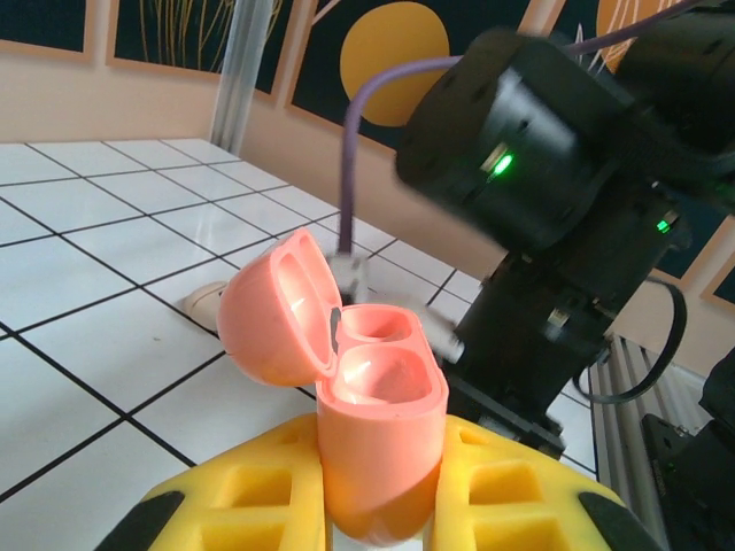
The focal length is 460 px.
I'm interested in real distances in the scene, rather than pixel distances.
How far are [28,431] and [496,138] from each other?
0.27 m

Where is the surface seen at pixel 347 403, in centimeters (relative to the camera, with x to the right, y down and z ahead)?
(-0.3, 1.9, 6.8)

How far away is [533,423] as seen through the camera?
0.601ft

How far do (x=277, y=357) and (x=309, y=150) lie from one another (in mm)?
759

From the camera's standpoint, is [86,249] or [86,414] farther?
[86,249]

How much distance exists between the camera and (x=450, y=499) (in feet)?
0.20

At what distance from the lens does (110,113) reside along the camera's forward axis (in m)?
0.62

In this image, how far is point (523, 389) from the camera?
0.20 metres

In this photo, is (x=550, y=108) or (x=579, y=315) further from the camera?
(x=579, y=315)

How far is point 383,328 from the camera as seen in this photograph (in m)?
0.10

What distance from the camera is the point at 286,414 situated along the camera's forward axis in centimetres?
31.5

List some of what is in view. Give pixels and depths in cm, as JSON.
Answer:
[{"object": "open coral charging case", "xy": [379, 396], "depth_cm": 7.9}]

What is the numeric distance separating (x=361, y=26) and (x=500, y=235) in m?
0.65

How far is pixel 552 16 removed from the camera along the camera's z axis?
1.964ft

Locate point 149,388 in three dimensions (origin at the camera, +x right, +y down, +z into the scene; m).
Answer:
(-0.140, 0.072, 0.293)

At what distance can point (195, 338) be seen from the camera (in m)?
0.35

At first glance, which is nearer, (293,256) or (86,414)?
(293,256)

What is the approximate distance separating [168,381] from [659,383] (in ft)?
1.88
